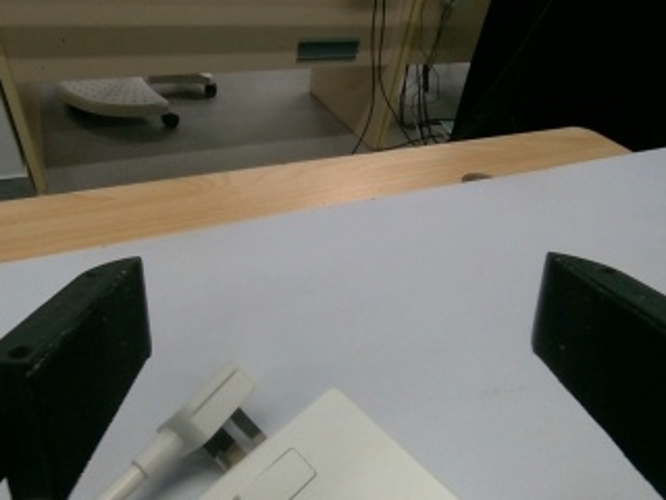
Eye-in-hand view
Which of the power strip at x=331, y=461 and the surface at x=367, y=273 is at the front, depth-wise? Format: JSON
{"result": "power strip at x=331, y=461"}
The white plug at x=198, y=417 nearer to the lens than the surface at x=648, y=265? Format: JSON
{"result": true}
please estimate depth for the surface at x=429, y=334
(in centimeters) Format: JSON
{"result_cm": 26.4}
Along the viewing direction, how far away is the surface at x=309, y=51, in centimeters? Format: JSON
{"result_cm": 135.3}
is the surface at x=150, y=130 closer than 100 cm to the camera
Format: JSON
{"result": false}
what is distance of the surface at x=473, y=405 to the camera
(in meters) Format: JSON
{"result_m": 0.234}
